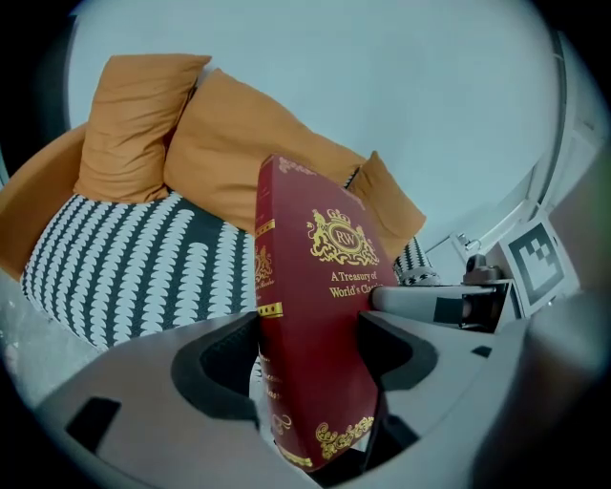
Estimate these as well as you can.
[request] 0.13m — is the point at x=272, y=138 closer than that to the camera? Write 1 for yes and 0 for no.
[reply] 0
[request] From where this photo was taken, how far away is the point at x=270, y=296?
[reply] 7.2cm, roughly.
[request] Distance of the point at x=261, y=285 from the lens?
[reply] About 7.8cm from the camera.
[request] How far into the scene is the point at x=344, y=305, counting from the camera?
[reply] 9.2cm or so.
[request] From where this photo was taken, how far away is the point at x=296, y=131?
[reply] It's 28.5cm away.
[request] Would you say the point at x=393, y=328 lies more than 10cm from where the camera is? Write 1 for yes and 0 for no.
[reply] 0
